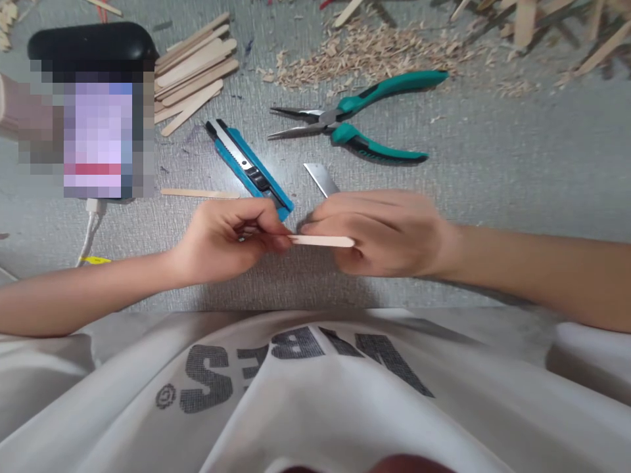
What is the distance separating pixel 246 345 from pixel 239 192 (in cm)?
21.1

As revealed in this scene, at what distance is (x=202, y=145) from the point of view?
0.202 metres

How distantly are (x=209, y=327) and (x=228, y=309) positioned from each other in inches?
1.31

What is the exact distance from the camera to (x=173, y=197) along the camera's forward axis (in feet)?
0.659

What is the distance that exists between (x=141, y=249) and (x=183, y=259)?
0.380ft

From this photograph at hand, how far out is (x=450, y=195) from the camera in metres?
0.286

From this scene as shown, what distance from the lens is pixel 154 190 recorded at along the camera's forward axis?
0.194 metres

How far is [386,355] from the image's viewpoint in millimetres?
216

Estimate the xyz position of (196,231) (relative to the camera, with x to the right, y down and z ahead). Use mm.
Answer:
(-86, -5, 142)

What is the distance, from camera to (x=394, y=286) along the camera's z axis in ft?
0.947

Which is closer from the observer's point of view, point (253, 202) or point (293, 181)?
point (253, 202)

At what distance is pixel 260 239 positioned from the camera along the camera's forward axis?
0.175 meters

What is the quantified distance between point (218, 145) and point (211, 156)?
18 mm

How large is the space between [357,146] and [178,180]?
18.8cm

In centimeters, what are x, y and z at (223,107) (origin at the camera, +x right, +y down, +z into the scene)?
(-9.1, -18.0, 20.4)

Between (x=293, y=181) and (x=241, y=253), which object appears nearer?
(x=241, y=253)

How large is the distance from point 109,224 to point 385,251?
0.907ft

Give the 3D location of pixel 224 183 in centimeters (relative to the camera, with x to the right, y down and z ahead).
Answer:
(-9.5, -7.7, 21.5)

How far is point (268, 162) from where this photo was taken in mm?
225

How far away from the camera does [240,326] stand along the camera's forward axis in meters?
0.206
